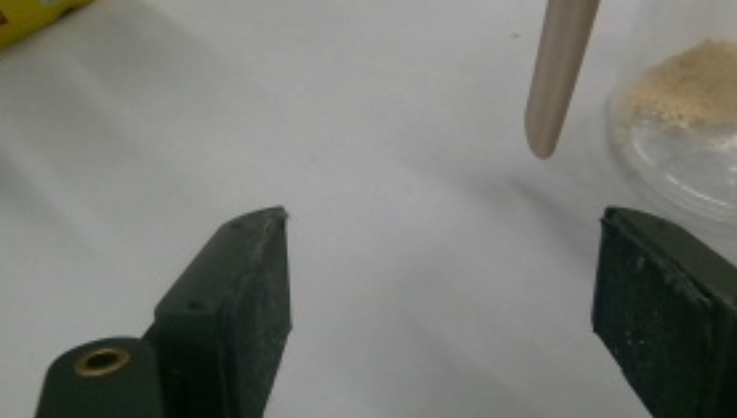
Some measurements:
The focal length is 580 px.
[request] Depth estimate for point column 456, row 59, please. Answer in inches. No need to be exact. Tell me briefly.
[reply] 9 inches, roughly.
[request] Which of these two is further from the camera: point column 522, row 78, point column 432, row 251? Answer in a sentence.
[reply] I'd go with point column 522, row 78.
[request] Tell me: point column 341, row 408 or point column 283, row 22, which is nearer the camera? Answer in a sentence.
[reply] Point column 341, row 408 is closest.
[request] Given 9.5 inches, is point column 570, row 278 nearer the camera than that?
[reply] yes
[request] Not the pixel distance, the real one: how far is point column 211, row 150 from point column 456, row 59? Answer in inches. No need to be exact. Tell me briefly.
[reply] Around 4 inches.
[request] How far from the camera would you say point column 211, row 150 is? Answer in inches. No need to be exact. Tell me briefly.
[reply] 8 inches or so.
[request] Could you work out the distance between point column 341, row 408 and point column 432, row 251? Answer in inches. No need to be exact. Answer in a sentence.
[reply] My estimate is 2 inches.
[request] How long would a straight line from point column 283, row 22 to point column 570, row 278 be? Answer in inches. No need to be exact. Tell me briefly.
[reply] Best guess: 7 inches.
